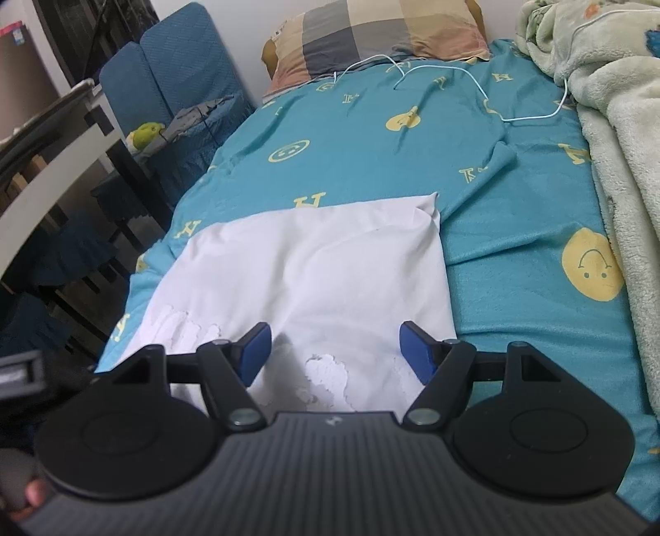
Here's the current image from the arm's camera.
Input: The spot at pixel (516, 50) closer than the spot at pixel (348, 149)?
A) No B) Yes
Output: A
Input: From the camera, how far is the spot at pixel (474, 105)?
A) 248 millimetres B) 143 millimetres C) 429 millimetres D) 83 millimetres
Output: C
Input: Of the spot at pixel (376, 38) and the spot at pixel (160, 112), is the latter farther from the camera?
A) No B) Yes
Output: B
